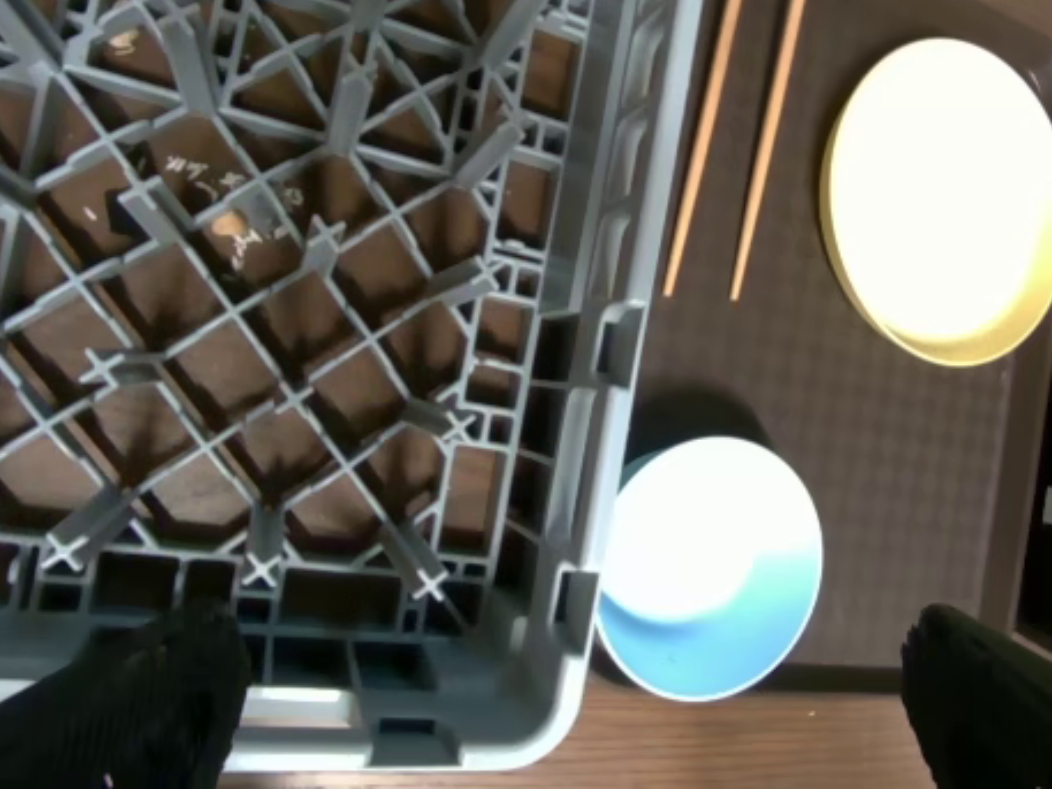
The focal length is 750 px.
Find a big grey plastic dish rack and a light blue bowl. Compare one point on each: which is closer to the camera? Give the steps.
Big grey plastic dish rack: pixel (392, 695), depth ~ 27.2 cm
Light blue bowl: pixel (694, 649), depth ~ 36.5 cm
Compare the depths: 27.2 < 36.5
Answer: big grey plastic dish rack
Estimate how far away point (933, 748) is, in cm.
8.9
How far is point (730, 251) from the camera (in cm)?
39.0
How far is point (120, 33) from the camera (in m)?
0.280
